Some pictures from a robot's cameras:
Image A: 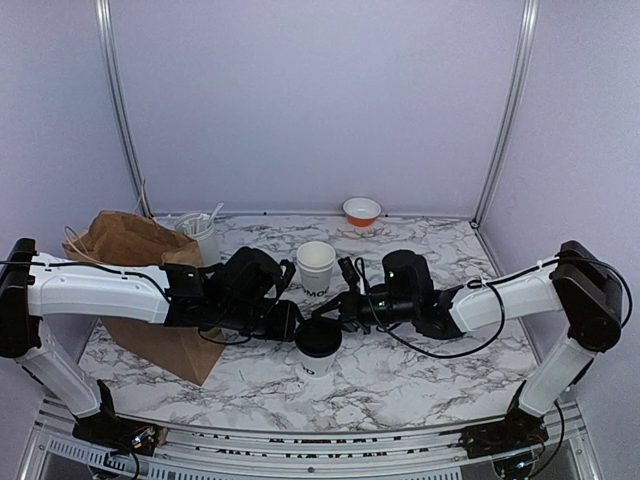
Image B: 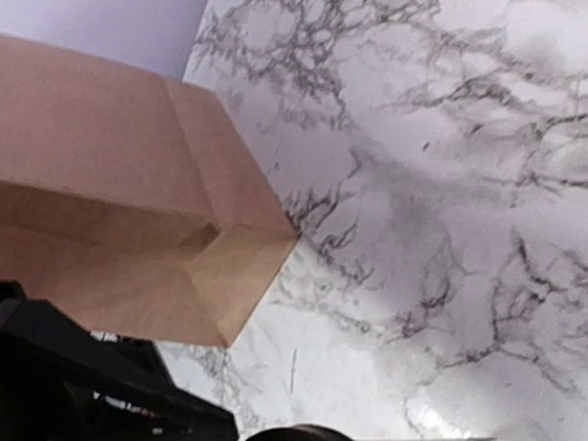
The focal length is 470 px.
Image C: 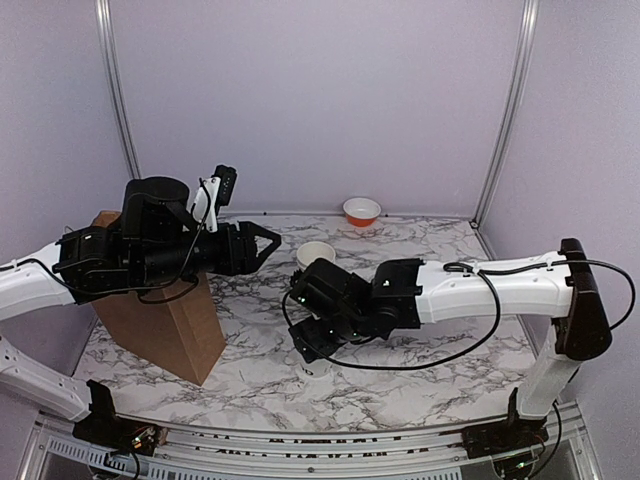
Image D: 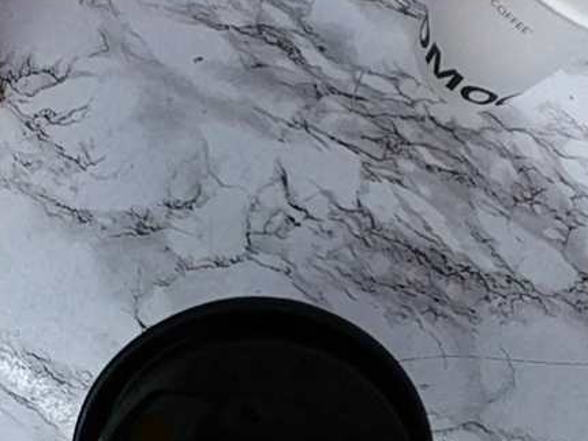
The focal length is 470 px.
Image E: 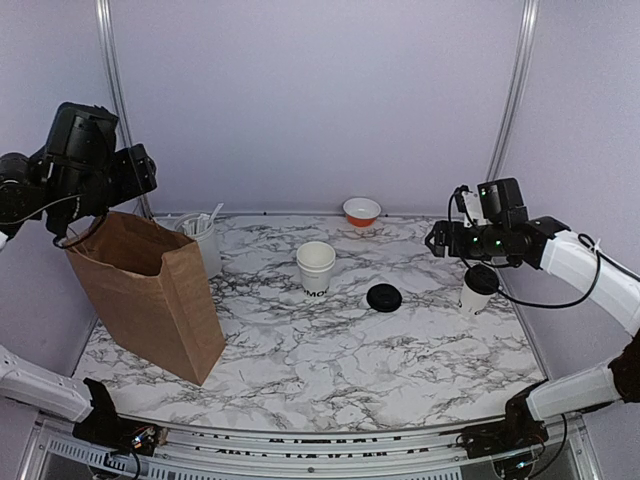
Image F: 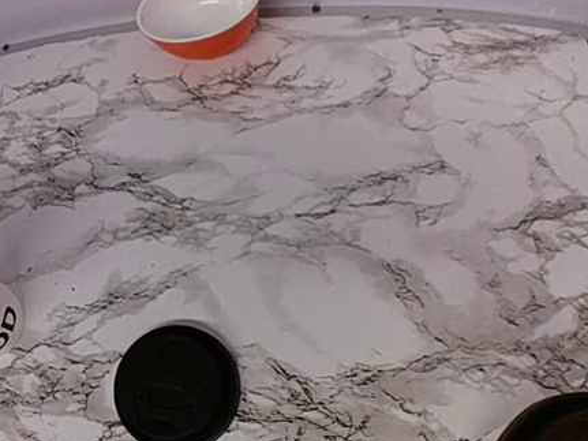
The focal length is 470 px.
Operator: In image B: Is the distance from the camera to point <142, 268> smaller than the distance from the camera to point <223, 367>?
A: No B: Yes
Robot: B
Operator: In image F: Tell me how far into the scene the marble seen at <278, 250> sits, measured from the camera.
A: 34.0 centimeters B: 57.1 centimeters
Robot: A
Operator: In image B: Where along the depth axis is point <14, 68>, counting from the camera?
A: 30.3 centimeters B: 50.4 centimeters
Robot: A
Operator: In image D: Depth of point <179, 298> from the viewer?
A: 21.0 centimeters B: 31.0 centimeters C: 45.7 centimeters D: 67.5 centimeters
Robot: A
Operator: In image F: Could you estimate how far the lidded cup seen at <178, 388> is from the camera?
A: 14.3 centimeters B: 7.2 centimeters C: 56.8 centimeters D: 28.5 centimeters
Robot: D
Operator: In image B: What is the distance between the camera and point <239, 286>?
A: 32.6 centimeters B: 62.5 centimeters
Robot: A
